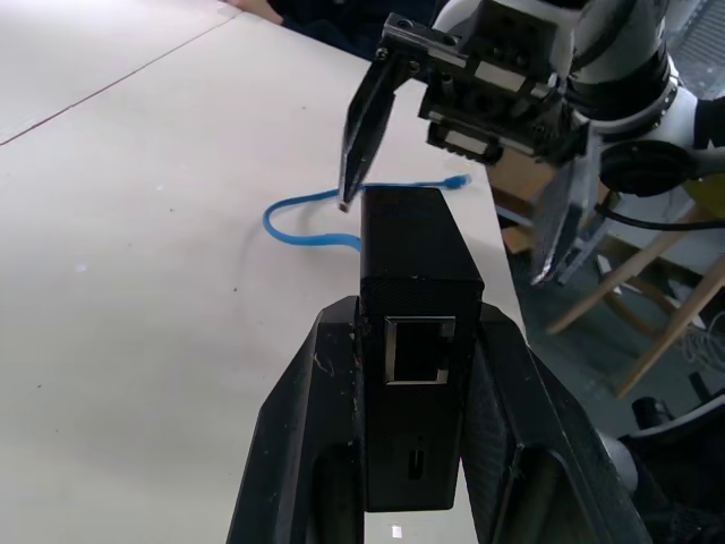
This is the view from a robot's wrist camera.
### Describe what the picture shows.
A black gripper holds a small black box with a square port over a white table, with a blue cable lying behind it and another robot arm's open gripper above.

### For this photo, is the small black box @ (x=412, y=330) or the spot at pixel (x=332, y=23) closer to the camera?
The small black box @ (x=412, y=330) is closer to the camera.

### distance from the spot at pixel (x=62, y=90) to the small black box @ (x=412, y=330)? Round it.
I'd say 16 inches.

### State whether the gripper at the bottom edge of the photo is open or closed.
Closed on an object

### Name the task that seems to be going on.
Handling a small device, possibly to plug in a cable

